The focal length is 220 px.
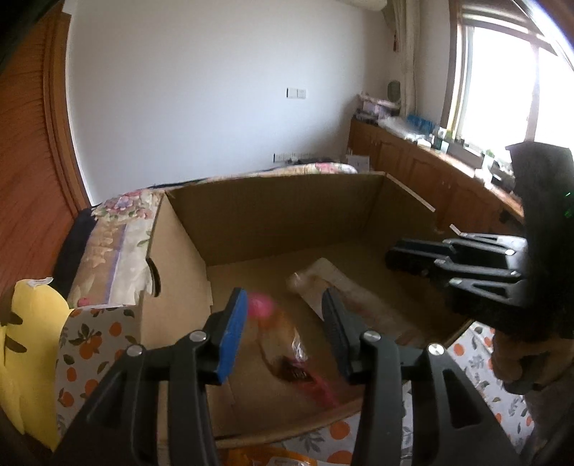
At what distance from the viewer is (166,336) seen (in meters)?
0.122

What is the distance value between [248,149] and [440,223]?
160.9 cm

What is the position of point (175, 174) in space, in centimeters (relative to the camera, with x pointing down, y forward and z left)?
(-54.1, 165.8, 94.2)

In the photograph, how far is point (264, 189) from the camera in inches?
9.95

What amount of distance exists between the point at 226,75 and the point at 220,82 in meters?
0.076

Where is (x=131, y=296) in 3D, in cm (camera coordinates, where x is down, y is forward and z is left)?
(16.4, 48.9, 42.9)

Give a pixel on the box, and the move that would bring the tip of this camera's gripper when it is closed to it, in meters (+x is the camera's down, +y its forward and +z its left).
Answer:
[287, 215], offset (-0.064, 0.156, -0.003)

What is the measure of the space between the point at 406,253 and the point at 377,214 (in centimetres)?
18.8

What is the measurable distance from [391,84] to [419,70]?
15.49 inches

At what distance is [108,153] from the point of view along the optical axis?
4.185 feet

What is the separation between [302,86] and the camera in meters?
1.531

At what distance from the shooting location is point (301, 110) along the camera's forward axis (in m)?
1.673

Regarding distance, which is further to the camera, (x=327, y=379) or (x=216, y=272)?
(x=216, y=272)

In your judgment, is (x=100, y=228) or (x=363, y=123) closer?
(x=100, y=228)

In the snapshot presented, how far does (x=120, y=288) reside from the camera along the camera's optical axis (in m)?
0.490

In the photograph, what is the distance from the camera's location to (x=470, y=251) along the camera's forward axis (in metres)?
0.134

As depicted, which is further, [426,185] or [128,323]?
[426,185]

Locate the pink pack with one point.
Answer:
(283, 344)

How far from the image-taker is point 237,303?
101 millimetres
